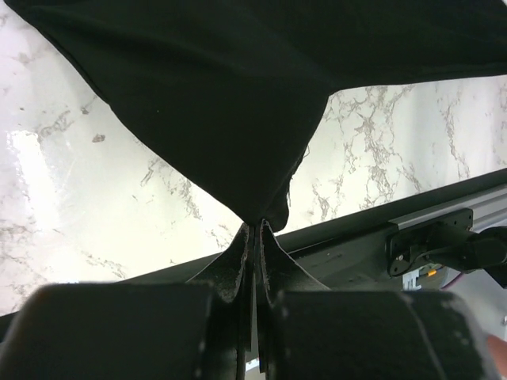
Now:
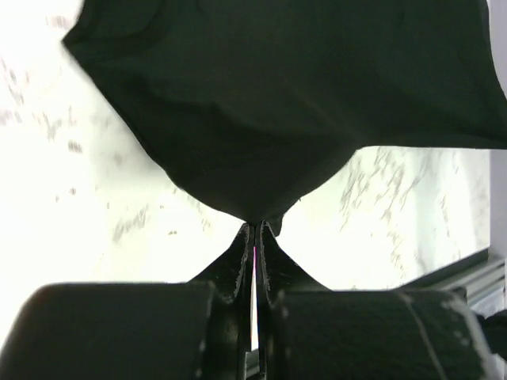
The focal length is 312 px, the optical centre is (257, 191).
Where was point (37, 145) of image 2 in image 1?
out of view
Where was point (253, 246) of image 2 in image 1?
on the gripper
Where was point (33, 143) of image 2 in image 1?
out of view
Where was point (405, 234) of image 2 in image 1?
[393, 148]
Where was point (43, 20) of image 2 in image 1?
out of view
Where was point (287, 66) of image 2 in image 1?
out of view
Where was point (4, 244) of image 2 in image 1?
out of view
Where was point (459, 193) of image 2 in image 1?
[472, 102]
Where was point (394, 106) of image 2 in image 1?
out of view
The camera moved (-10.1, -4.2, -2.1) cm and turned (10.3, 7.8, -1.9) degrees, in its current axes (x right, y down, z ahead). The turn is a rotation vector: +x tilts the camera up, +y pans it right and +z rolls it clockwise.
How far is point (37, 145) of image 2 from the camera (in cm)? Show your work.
Match in image 1: out of view, so can't triangulate
Estimated depth ≈ 22.3 cm
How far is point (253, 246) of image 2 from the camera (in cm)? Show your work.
Match in image 1: it moves with the camera, so can't triangulate
Estimated depth ≈ 11.3 cm
